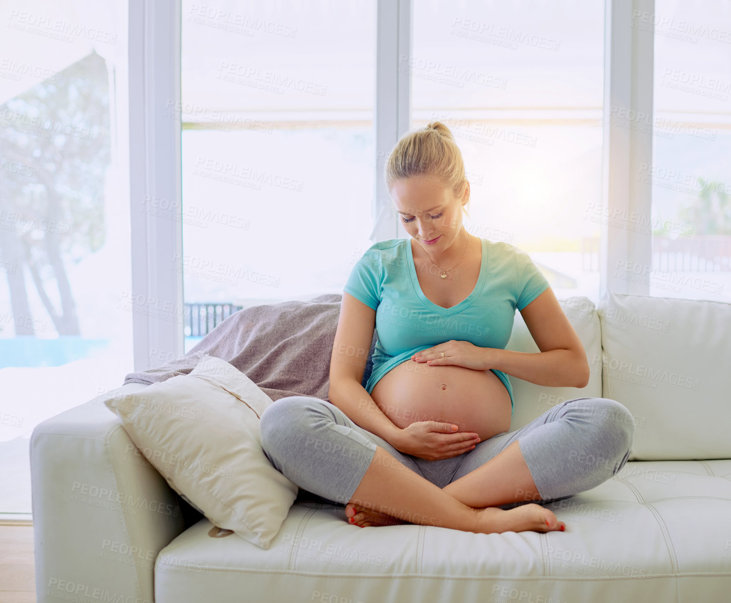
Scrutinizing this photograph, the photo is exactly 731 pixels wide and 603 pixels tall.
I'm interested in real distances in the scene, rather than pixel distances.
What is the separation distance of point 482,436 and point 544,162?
1301 millimetres

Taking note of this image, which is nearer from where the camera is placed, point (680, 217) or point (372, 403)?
point (372, 403)

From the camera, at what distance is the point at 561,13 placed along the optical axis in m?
2.20

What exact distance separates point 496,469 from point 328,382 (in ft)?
1.78

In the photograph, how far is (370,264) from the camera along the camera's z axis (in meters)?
1.49

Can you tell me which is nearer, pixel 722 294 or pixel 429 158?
pixel 429 158

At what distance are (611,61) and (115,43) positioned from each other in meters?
1.91

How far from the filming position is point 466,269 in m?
1.47

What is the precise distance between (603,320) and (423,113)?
106 cm

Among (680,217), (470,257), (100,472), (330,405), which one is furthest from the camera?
(680,217)

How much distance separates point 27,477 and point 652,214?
106 inches

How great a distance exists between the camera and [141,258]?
2.26 metres

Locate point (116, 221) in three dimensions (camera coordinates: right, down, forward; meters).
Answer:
(-0.98, -0.32, 2.26)

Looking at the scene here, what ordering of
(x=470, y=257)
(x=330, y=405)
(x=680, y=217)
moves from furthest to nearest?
(x=680, y=217)
(x=470, y=257)
(x=330, y=405)

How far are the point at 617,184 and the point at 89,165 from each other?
2.04 m

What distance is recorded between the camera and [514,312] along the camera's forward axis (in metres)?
1.46

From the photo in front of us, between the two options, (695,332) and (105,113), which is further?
(105,113)

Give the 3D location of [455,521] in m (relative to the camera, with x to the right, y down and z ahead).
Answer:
(0.17, 0.42, 1.09)

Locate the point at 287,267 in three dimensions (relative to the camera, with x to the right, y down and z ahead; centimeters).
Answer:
(-31, -14, 228)

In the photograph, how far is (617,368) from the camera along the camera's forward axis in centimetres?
163

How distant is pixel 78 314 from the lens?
2.26 metres

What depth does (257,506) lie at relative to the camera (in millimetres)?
1042

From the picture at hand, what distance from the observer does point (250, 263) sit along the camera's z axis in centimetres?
228
